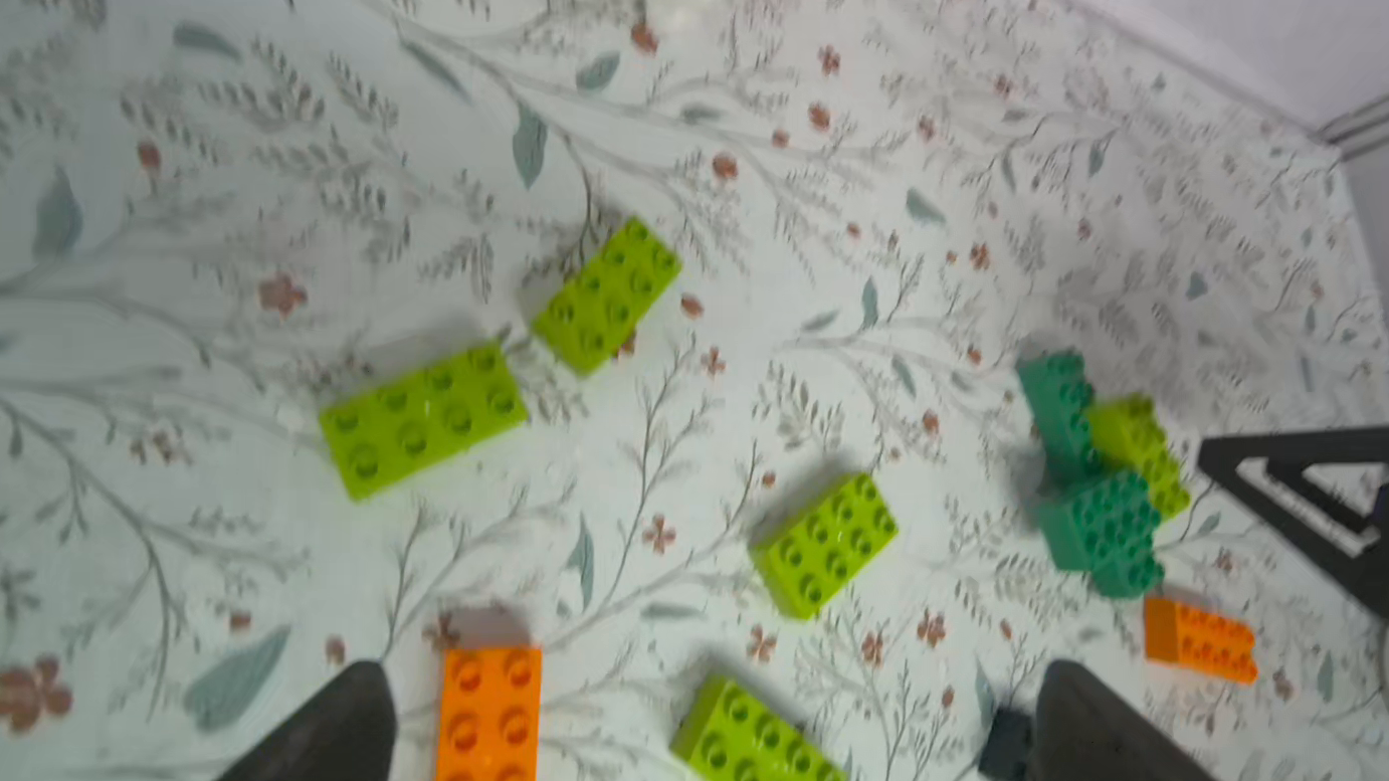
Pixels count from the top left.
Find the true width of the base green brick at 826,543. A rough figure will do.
roughly 34 millimeters

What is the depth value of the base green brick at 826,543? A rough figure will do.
roughly 292 millimeters

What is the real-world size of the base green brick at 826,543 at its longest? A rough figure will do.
roughly 65 millimeters

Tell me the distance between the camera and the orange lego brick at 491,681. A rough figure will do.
roughly 226 millimeters

